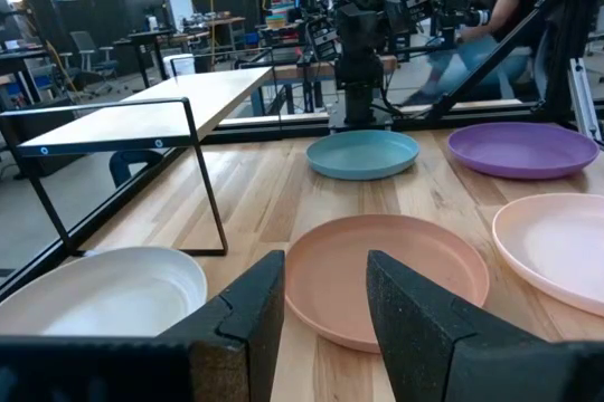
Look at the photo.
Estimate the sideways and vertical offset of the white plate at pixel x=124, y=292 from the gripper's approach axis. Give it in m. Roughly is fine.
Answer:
Left by 0.19 m / down by 0.16 m
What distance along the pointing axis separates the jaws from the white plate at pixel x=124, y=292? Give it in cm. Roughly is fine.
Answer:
About 22 cm
